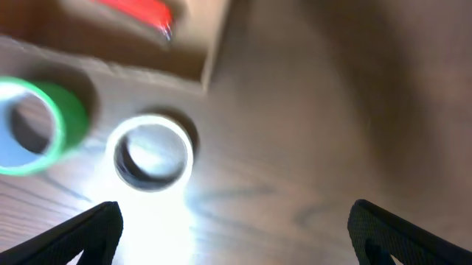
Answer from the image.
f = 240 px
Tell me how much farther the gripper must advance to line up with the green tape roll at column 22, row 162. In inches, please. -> 4.9 inches
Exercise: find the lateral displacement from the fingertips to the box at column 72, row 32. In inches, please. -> 6.8 inches to the left
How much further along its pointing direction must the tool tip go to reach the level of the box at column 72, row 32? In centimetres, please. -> 19.9 centimetres
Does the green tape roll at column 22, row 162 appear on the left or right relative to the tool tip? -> left
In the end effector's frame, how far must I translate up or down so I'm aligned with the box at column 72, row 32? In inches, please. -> 2.5 inches up
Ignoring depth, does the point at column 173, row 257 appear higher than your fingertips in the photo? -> no
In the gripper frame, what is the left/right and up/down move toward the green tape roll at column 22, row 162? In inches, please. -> 8.2 inches to the left, then 2.1 inches down
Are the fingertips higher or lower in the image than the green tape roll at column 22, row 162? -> lower
